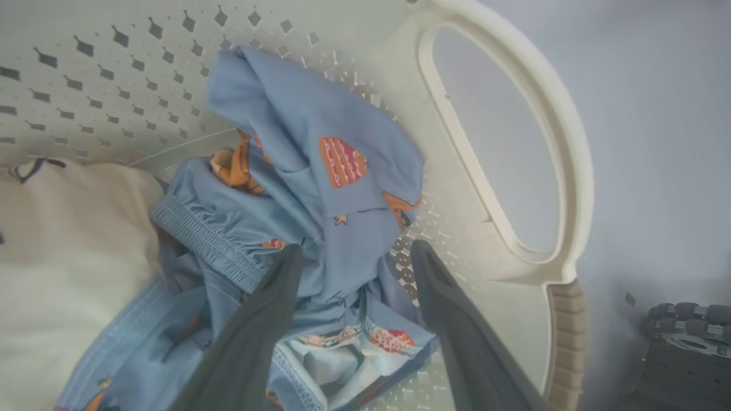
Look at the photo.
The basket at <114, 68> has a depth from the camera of 137mm.
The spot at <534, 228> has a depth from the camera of 281mm.
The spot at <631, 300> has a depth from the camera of 318mm.
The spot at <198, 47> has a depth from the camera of 158mm.
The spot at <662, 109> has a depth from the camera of 362mm.
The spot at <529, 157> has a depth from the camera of 289mm.
